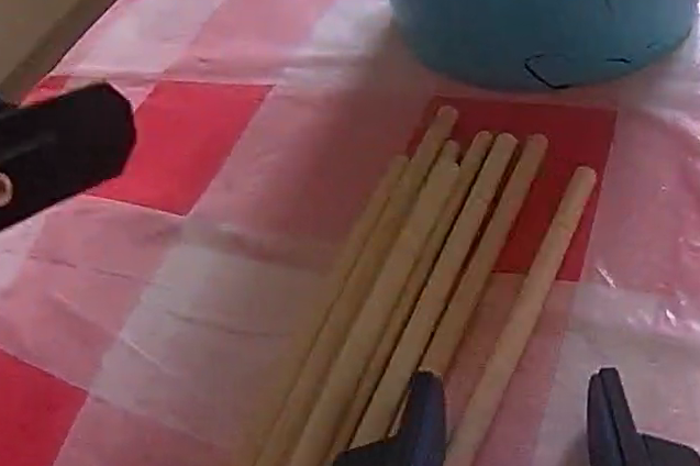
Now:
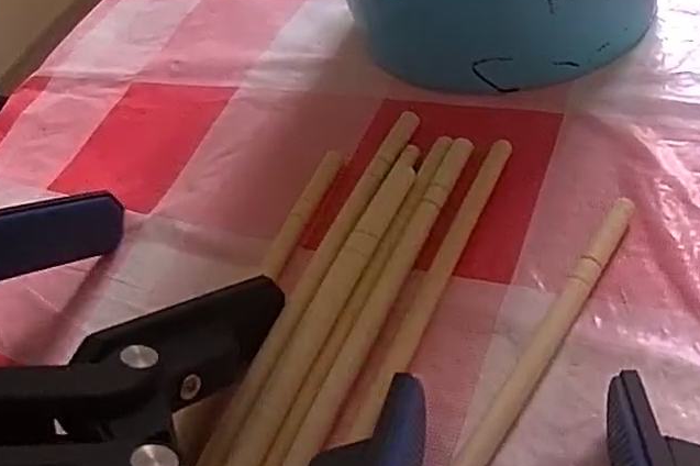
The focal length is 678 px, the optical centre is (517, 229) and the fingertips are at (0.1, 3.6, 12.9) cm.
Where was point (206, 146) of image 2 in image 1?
[243, 145]
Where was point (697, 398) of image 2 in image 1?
out of view
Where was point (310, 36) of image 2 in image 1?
[347, 33]
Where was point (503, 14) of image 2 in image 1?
[560, 10]
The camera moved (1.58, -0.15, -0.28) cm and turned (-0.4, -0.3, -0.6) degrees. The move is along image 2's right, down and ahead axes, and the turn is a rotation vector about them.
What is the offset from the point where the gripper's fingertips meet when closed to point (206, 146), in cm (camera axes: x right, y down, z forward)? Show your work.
In image 1: (243, 145)
Lens distortion: too large to triangulate
Depth ≈ 19.5 cm
Right of the camera ≈ -9.8 cm
Down from the camera ≈ -2.6 cm
From the fingertips = (right, down, depth) - fingertips = (-9.8, -2.6, 19.5) - (0.1, 3.6, 12.9) = (-9.9, -6.2, 6.6) cm
Between the fingers? no
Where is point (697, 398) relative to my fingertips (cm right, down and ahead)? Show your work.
In image 1: out of view, so can't triangulate
Depth ≈ 12.9 cm
Right of the camera ≈ 3.6 cm
Down from the camera ≈ 3.4 cm
From the fingertips = (right, down, depth) - fingertips = (3.6, 3.4, 12.9) - (0.1, 3.6, 12.9) = (3.5, -0.2, 0.0) cm
Between the fingers? maybe
